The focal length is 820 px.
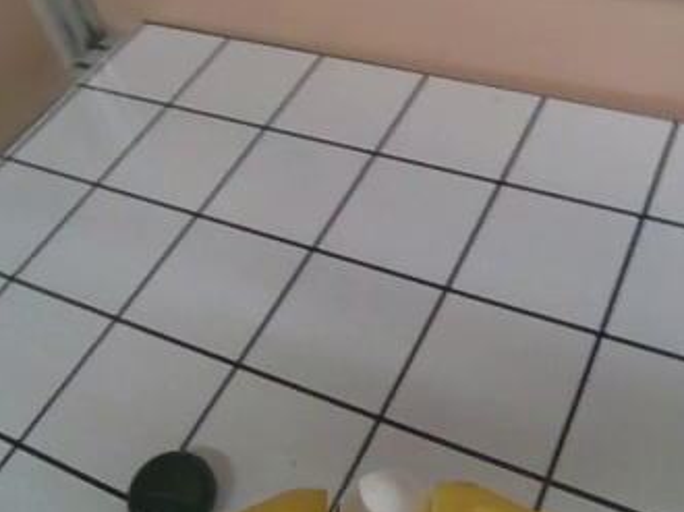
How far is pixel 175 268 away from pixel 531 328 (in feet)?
0.82

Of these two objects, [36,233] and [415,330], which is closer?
[415,330]

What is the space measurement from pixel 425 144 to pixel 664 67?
0.18m

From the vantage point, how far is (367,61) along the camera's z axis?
69.8cm

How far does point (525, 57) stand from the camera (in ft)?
2.04

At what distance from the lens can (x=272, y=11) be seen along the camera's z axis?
70.9cm

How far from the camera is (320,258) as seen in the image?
56.3 cm

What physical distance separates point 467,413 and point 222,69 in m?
0.40

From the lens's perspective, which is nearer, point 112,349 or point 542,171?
point 112,349

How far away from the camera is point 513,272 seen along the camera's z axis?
52.7cm

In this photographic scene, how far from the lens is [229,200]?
61.5 cm

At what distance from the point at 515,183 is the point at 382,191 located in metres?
0.10

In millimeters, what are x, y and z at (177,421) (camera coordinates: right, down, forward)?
(-99, 99, 498)

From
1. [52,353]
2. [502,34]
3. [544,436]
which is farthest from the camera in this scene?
[502,34]

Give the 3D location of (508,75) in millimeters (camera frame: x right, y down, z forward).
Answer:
(132, -143, 642)

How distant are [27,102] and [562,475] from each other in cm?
62.2

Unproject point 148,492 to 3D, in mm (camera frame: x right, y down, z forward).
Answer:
(-105, 128, 451)

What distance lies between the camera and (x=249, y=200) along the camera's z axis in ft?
2.00

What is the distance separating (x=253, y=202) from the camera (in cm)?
60.9

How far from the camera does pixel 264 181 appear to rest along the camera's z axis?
0.62m

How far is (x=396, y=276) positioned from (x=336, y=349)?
6.6cm

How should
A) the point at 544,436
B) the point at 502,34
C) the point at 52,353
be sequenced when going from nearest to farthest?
the point at 544,436, the point at 52,353, the point at 502,34

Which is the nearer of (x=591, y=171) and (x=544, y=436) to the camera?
(x=544, y=436)
